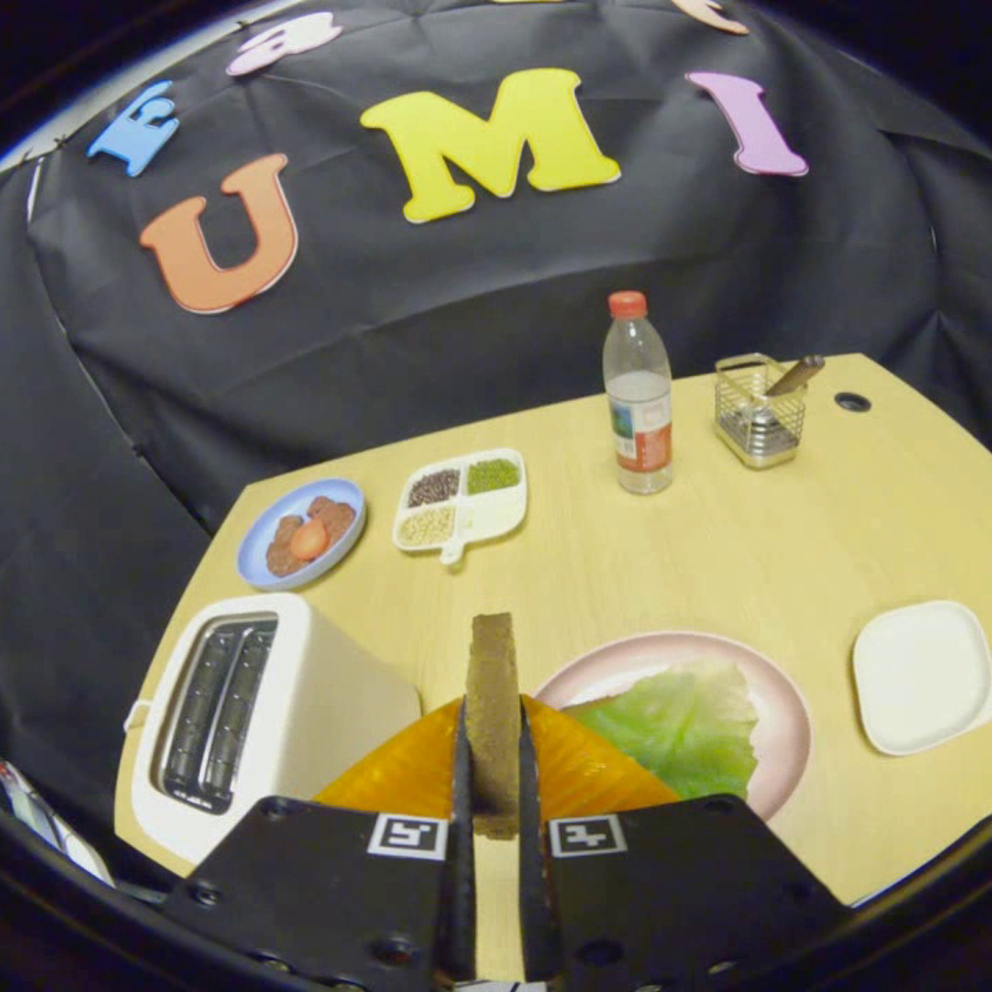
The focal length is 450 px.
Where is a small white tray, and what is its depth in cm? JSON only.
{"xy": [487, 511], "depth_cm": 50.1}
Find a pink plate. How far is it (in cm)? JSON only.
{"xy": [602, 673], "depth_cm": 30.9}
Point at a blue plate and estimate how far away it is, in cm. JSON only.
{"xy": [334, 487], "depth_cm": 60.9}
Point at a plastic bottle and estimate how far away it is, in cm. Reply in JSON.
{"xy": [634, 356], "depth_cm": 36.1}
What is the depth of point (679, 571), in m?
0.387
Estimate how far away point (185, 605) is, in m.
0.519
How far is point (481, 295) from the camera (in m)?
0.659
